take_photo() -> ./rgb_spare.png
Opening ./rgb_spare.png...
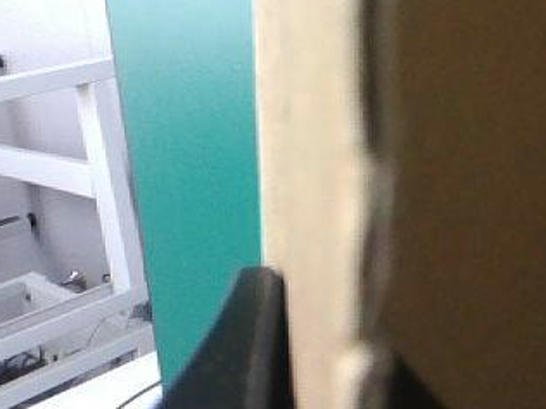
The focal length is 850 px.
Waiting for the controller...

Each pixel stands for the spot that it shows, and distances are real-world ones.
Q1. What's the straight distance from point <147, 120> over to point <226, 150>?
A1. 0.07 metres

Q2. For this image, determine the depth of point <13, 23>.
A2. 2.89 metres

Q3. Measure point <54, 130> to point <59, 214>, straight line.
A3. 0.27 metres

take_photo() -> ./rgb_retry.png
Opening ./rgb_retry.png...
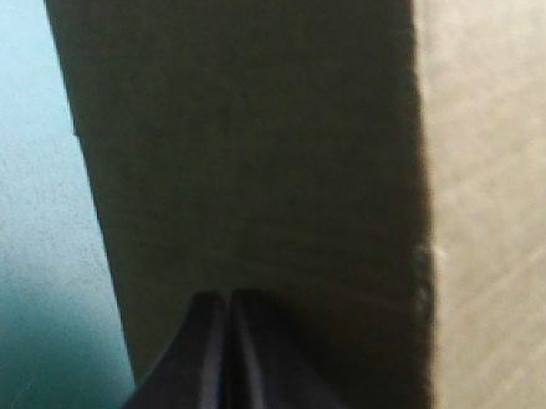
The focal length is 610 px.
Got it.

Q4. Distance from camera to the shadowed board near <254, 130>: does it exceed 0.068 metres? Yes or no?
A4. yes

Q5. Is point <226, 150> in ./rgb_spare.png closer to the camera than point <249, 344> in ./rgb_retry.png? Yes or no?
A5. no

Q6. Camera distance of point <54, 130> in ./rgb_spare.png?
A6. 2.70 metres

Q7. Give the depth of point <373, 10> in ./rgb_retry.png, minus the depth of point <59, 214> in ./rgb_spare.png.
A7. -2.66 metres

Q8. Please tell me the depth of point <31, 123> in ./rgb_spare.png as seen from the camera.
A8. 2.83 metres

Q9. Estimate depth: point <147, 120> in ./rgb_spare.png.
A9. 0.49 metres

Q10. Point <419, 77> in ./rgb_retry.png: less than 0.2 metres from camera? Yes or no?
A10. yes

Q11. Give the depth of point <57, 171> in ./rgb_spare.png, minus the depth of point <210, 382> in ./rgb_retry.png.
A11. 2.31 metres

